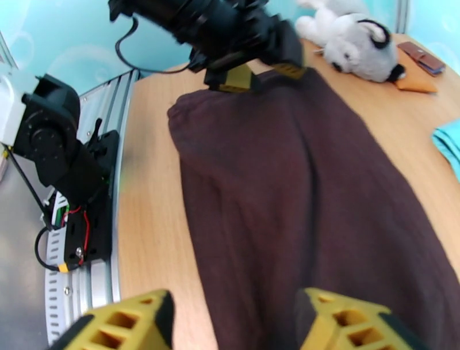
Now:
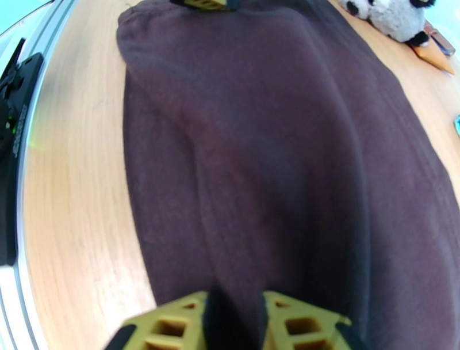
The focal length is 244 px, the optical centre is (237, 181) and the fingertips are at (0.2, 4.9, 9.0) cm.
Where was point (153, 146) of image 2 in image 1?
[199, 193]
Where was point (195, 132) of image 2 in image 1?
[220, 186]
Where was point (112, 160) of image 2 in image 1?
[177, 199]
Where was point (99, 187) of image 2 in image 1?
[170, 214]
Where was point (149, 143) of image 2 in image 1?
[196, 192]
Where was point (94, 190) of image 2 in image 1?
[167, 215]
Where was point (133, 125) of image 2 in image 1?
[188, 180]
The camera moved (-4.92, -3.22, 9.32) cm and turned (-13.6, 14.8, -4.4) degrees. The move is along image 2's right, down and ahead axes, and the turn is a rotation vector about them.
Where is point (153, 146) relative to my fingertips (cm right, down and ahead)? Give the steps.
Match in image 1: (199, 193)
Lens distortion: small, but the parallax is too slight for a reliable depth
Depth by eye ≈ 12.0 cm
Right of the camera ≈ -4.3 cm
Down from the camera ≈ -1.8 cm
From the fingertips = (right, down, depth) - fingertips = (-4.3, -1.8, 12.0) - (0.2, 4.9, 9.0) = (-4.5, -6.7, 3.0) cm
Would closing now pinch that exact spot? no
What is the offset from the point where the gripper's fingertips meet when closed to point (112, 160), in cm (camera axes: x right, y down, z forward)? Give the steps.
Match in image 1: (177, 199)
Lens distortion: too large to triangulate
Depth by eye ≈ 12.0 cm
Right of the camera ≈ -6.8 cm
Down from the camera ≈ -1.2 cm
From the fingertips = (right, down, depth) - fingertips = (-6.8, -1.2, 12.0) - (0.2, 4.9, 9.0) = (-7.0, -6.1, 3.0) cm
Would closing now pinch that exact spot? no
